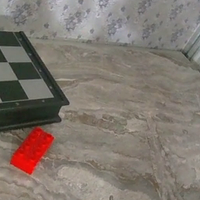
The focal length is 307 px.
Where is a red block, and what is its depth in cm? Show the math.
Position in the image: (32, 149)
Edges: (18, 168), (45, 132)
Size in the image = √((45 - 18)² + (168 - 132)²) = 45 px
Actual size ≈ 6.3 cm
Depth = focal length × actual size / size in the image = 307 × 6.3 / 45 = 43.0 cm
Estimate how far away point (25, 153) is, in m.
0.395
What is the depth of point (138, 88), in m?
0.653
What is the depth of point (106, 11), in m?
0.682
